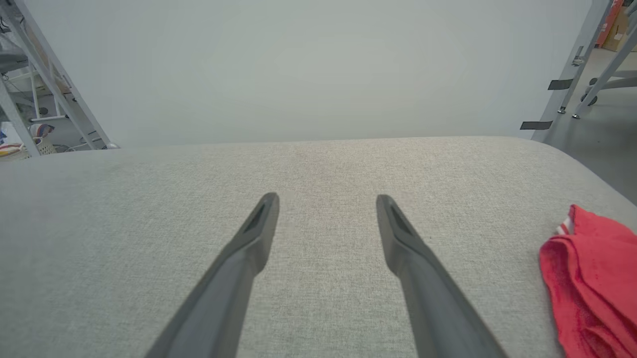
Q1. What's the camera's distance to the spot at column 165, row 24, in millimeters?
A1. It's 505 millimeters away.

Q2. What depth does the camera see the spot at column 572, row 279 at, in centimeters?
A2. It's roughly 17 centimeters from the lens.

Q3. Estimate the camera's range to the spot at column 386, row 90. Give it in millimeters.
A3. Approximately 532 millimeters.

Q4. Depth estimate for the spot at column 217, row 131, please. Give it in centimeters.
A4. Approximately 66 centimeters.

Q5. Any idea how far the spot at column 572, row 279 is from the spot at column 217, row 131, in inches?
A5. Around 28 inches.

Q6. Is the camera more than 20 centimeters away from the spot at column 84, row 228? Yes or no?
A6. yes

